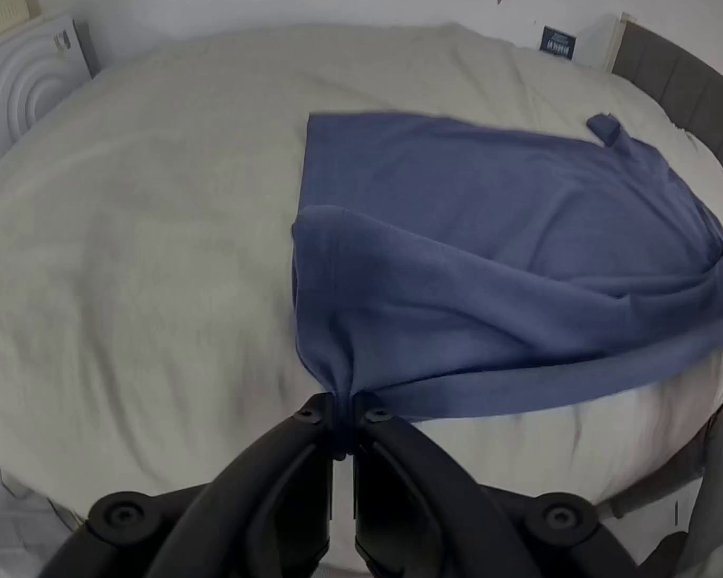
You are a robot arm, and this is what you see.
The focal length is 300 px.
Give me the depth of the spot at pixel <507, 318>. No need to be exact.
18 cm

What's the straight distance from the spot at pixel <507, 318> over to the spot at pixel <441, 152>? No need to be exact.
18 cm

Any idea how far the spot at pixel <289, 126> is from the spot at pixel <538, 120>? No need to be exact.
36 cm

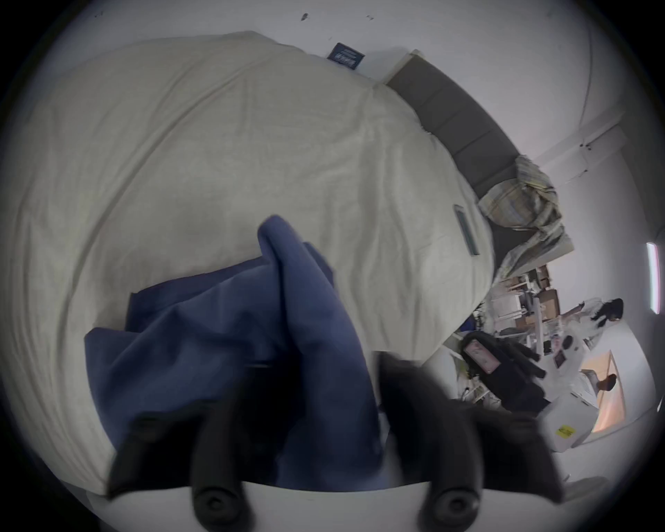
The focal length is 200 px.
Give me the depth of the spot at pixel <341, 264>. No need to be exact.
22 cm

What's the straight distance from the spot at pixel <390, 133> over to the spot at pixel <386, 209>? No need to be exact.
29 cm

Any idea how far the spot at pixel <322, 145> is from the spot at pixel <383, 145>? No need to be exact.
18 cm

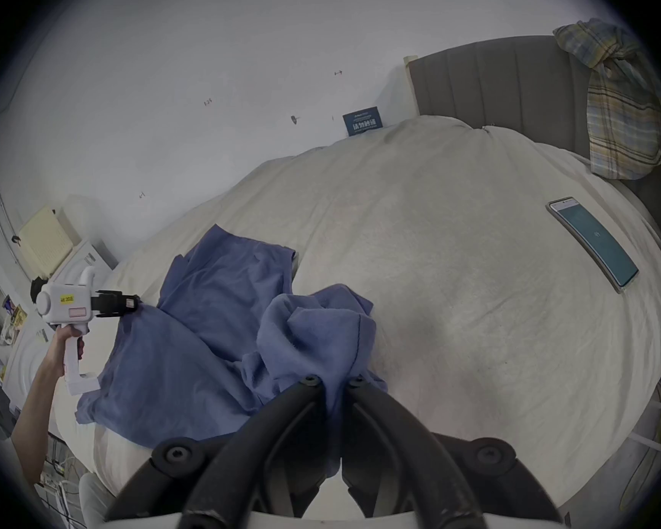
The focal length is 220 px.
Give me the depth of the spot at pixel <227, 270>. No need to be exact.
33 cm

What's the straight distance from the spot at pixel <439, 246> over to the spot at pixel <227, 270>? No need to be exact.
31 cm

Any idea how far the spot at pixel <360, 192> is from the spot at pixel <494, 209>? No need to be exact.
22 cm

